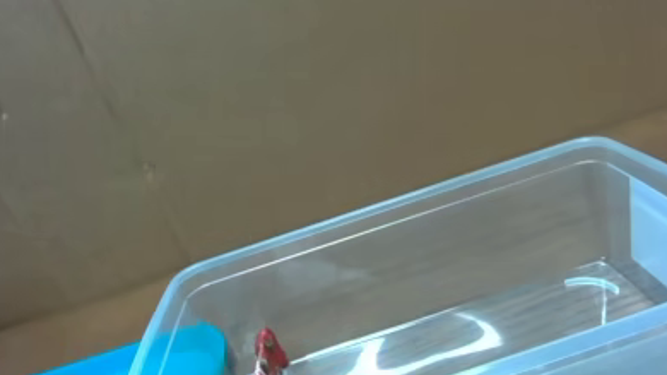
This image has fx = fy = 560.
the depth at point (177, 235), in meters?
0.635 meters

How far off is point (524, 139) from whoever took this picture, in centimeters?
63.9 centimeters

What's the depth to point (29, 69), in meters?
0.556 meters

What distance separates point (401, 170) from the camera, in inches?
25.0 inches

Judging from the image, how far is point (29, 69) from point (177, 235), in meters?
0.222 meters

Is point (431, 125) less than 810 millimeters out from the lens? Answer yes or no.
Yes

